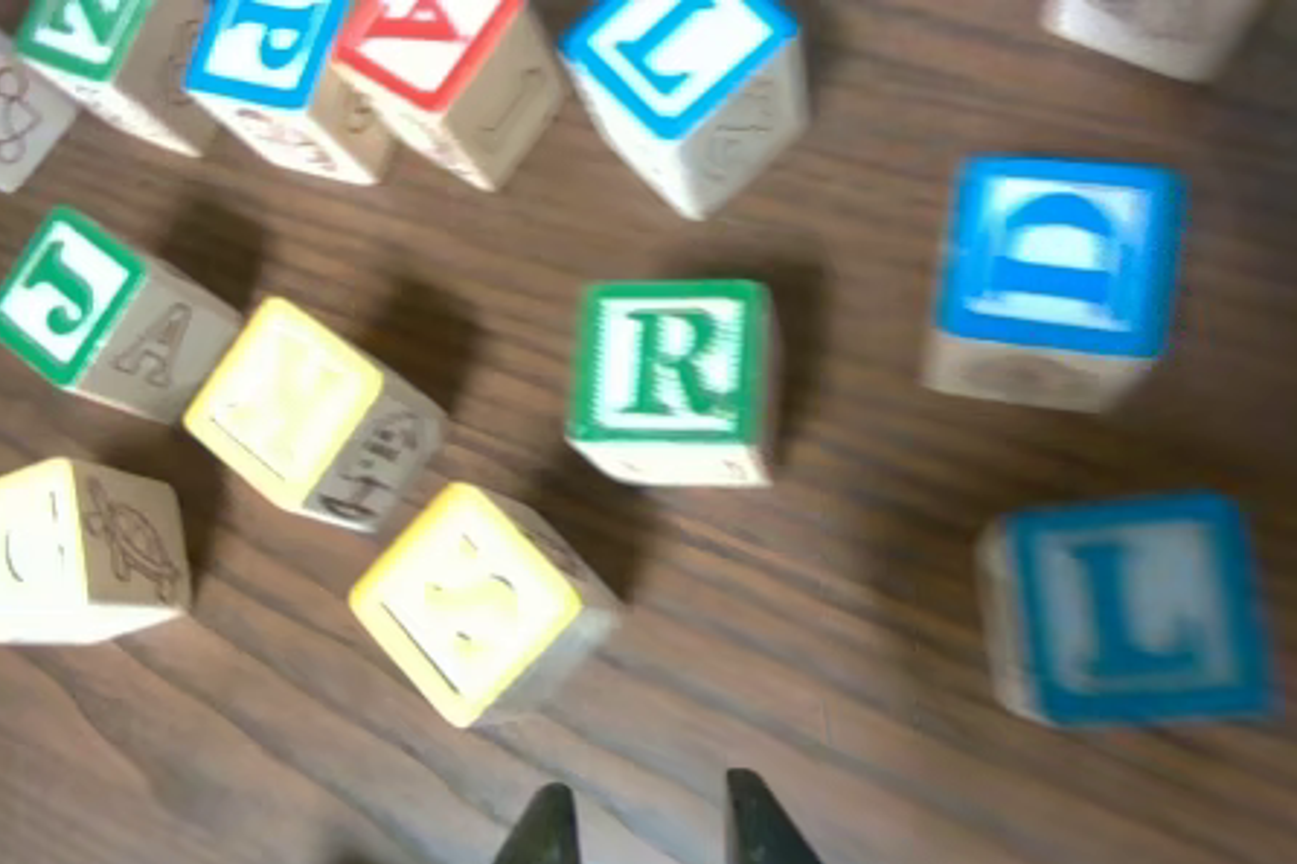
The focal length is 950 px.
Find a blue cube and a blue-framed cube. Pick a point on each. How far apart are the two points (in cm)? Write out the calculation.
Blue cube: at (1057, 289), depth ≈ 13.9 cm
Blue-framed cube: at (1121, 606), depth ≈ 13.1 cm
Offset in the image plane ≈ 4.7 cm
Depth offset = 13.9 - 13.1 = 0.8 cm
Straight-line distance = √(offset in the image plane² + depth offset²) = √(4.7² + 0.8²) = 4.8 cm
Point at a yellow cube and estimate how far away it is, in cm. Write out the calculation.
Position in the image: (306, 417)
Edges: (225, 361), (403, 487)
Apparent span = √((403 - 225)² + (487 - 361)²) = 218 px
Real span ≈ 4.0 cm
Depth = focal length · real span / apparent span = 950 · 4.0 / 218 = 17.4 cm
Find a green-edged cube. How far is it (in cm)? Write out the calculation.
Position in the image: (100, 315)
Edges: (68, 389), (153, 257)
Apparent span = √((153 - 68)² + (389 - 257)²) = 157 px
Real span ≈ 3.1 cm
Depth = focal length · real span / apparent span = 950 · 3.1 / 157 = 18.8 cm
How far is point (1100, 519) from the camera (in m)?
0.133
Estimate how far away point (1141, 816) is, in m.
0.153
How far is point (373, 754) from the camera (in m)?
0.188
